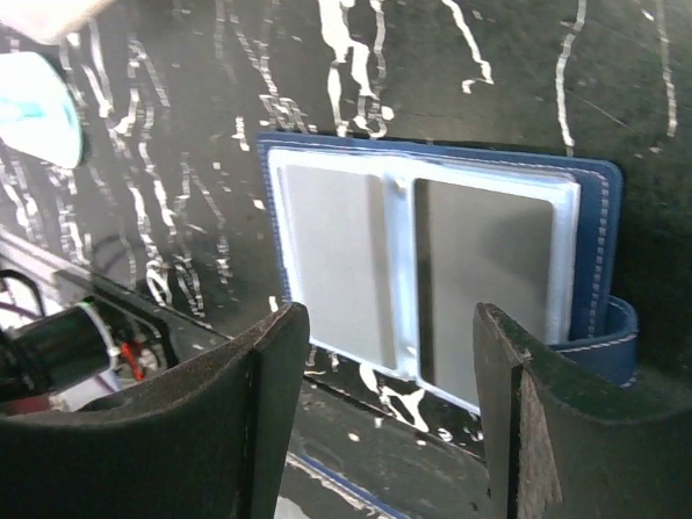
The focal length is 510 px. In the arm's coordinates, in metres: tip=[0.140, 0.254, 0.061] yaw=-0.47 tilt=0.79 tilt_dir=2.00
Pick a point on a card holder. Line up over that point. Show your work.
Card holder: at (424, 229)
Where the gripper would land: (456, 270)
Offset right in the picture: about -0.014 m
Offset up in the picture: about 0.012 m
Picture right, in the arm's axes = (cos(yaw), sin(yaw)) = (cos(-0.47), sin(-0.47)) = (0.892, -0.453)
Picture up, in the arm's axes = (-sin(yaw), cos(yaw)) = (0.453, 0.892)
Move = offset right * picture right + offset up * picture up = -0.014 * (0.892, -0.453) + 0.012 * (0.453, 0.892) = (-0.007, 0.017) m
Target = tip + move = (0.140, 0.254) + (-0.007, 0.017) = (0.133, 0.271) m
Length of the move = sqrt((-0.007)^2 + 0.017^2) = 0.018 m
Already lined up (within 0.02 m)? 0.018 < 0.02, so yes
